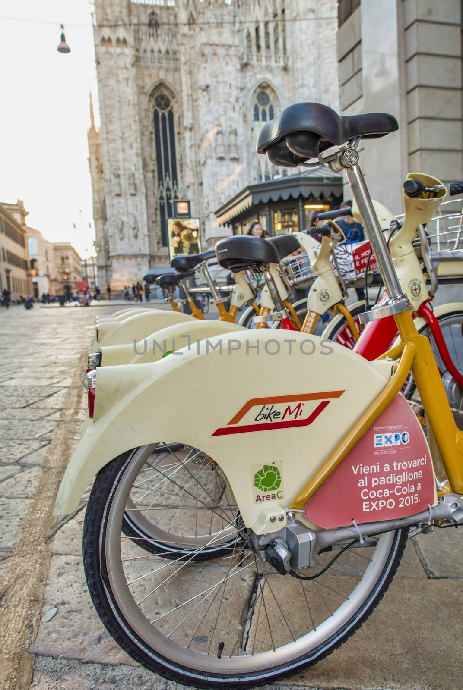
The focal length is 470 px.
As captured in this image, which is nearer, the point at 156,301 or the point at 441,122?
the point at 441,122

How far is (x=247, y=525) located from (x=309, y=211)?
12.8 meters

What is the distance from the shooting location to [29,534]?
2.04 m

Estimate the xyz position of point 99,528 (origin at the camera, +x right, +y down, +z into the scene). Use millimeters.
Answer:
(-301, 418, 1070)

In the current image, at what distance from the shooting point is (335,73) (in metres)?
30.1

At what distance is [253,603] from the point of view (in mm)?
1545

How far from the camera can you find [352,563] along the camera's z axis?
175 cm

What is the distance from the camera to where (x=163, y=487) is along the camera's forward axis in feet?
7.01

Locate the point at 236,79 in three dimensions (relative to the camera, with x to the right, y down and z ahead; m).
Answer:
(0.29, -17.16, 30.36)

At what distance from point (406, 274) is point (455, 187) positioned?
479mm

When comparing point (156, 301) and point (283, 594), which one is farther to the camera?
point (156, 301)

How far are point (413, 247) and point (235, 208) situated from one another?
13293 millimetres

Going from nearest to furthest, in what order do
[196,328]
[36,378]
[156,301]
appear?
[196,328]
[36,378]
[156,301]

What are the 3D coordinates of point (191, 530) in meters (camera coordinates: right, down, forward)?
(-0.17, 0.79, 2.01)

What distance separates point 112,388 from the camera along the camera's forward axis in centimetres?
111

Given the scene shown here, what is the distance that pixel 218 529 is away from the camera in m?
1.93

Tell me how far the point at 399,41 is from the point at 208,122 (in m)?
27.1

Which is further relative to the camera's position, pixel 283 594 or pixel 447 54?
pixel 447 54

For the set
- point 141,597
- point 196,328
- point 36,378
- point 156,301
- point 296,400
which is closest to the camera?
point 296,400

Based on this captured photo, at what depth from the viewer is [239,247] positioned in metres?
2.00

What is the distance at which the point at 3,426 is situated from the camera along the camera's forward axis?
3.56 m

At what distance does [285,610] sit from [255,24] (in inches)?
1531

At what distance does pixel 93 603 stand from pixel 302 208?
42.6 feet
